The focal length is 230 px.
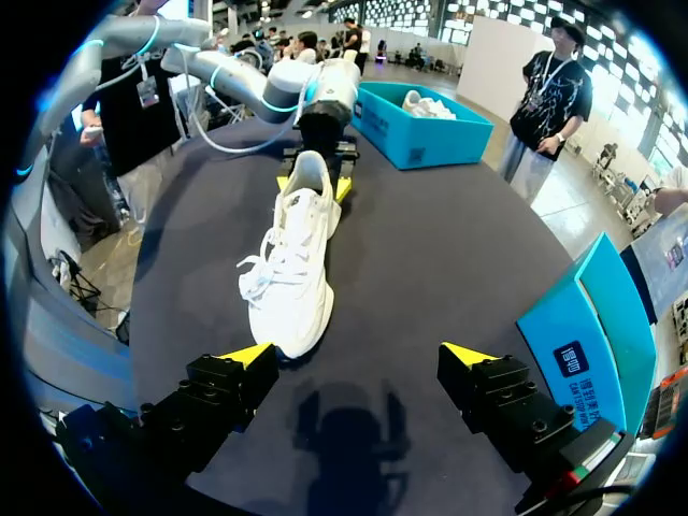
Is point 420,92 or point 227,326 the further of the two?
point 420,92

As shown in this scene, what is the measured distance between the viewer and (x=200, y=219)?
38.0 centimetres

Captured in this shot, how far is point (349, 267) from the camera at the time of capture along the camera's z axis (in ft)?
1.126

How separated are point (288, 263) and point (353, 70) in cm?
46.5

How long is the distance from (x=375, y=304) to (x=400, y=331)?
0.051 m

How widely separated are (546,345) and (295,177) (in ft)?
1.534

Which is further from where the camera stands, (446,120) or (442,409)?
(446,120)

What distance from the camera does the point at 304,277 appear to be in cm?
25.0

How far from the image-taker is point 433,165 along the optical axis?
1.703 ft

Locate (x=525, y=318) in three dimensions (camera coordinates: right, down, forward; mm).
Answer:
(264, 87, 283)

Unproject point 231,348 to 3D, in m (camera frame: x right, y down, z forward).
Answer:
(-0.174, 0.115, 0.258)

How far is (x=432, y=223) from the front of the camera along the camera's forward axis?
0.409 m

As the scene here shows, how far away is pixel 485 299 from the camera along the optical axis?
32.5 cm

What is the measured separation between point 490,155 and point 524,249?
2.968 meters

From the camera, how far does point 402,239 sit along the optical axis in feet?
1.248

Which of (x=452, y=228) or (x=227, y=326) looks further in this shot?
(x=452, y=228)

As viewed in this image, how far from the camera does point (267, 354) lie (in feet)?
0.322

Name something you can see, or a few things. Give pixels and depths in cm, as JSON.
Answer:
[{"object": "shoe", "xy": [292, 258], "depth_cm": 25.1}]
